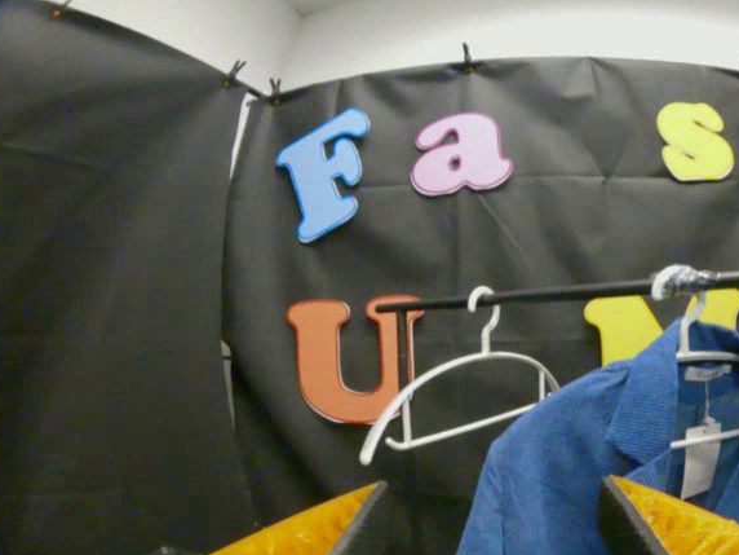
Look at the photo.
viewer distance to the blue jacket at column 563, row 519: 0.262m.
